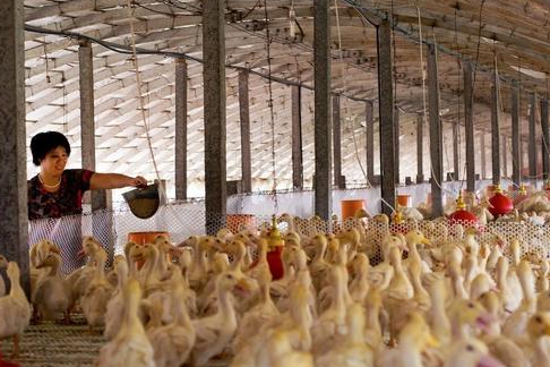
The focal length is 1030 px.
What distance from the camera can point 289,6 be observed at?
16.8 metres

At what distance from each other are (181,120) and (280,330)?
43.2 ft

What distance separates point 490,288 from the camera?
6.26 meters

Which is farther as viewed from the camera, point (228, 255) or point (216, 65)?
point (216, 65)

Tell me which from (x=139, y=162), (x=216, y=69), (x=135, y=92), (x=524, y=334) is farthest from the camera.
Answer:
(x=139, y=162)

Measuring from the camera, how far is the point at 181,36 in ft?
60.2

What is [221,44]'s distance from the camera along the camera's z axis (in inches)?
385

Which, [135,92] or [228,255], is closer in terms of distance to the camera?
[228,255]

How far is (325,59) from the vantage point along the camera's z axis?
40.7ft

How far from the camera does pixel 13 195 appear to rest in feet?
23.2

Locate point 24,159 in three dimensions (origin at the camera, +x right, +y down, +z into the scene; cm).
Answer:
(-174, -17, 715)

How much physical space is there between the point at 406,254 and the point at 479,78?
833 inches

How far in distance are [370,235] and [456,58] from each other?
14501 mm

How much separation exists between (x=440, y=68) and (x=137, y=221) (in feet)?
58.2

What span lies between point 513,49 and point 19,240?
14.8m

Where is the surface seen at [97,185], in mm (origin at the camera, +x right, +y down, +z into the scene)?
(-1513, 14, 8795)

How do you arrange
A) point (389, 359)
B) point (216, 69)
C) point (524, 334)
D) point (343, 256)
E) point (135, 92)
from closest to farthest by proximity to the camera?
1. point (389, 359)
2. point (524, 334)
3. point (343, 256)
4. point (216, 69)
5. point (135, 92)

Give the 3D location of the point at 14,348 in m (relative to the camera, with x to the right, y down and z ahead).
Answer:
(-1.56, 0.99, 6.15)

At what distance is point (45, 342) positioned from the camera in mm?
6562

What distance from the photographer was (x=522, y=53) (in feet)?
67.5

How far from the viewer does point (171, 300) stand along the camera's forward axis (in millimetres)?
5592

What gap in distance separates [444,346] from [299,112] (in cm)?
1744
